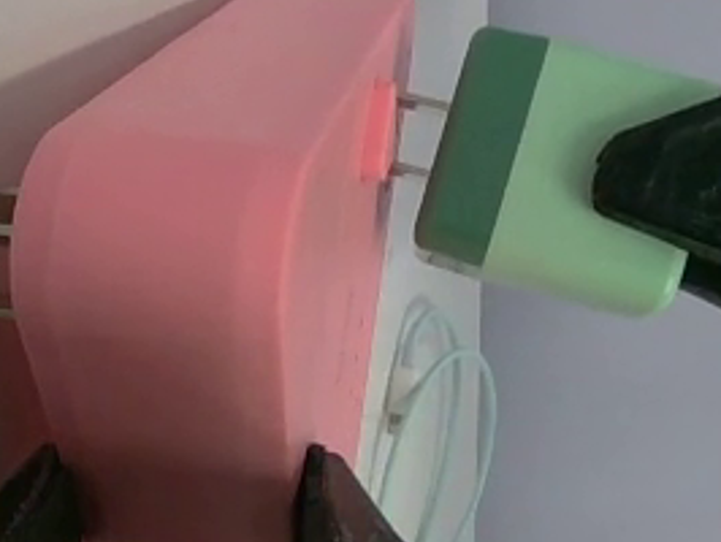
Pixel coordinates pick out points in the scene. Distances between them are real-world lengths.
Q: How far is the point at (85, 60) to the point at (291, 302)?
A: 6.6 cm
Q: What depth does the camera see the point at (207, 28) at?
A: 16.5 cm
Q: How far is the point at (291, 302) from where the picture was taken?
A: 11.7 cm
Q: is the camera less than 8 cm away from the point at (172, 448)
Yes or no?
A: No
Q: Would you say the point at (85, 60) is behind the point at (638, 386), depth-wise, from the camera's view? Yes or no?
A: No
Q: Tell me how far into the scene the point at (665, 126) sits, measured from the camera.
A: 18.2 cm
